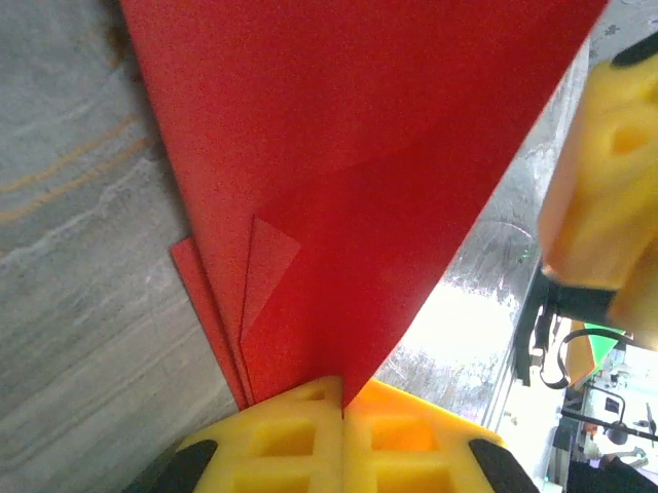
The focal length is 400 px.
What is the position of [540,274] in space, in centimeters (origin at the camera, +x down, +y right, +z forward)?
(2.4, 17.9, 34.8)

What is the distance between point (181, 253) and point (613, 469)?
289.8 centimetres

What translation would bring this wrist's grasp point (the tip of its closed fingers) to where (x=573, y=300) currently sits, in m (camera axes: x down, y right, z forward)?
(0.012, 0.208, 0.258)

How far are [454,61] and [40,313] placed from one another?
0.07 meters

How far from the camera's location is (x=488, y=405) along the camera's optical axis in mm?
261

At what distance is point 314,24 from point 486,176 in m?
0.04

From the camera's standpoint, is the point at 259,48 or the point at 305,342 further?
the point at 305,342

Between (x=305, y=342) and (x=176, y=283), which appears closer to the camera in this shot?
(x=176, y=283)

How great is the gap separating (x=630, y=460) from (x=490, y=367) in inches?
120.53

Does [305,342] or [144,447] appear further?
[305,342]

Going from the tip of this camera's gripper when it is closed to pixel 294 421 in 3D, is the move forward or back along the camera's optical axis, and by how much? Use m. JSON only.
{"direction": "back", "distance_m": 0.022}

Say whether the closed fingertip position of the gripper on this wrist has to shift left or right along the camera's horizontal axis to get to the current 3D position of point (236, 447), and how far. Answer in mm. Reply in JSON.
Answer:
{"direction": "left", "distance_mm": 16}

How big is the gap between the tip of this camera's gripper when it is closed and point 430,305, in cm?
6.9

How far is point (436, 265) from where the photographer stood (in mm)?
77

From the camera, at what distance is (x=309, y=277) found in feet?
0.27

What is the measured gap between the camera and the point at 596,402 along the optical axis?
311.7 cm

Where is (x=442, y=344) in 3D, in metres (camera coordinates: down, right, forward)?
(0.041, 0.046, 0.170)

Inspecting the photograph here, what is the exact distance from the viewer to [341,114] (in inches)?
2.93

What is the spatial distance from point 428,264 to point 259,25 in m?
0.05

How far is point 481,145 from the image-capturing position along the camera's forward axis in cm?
7.2

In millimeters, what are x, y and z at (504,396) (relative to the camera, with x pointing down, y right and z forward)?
(112, 128, 300)

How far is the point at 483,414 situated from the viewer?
9.94 inches

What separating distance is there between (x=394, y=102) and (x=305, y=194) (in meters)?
0.02

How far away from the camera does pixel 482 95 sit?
7.1 cm

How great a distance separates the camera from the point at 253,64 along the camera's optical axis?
6.3 centimetres
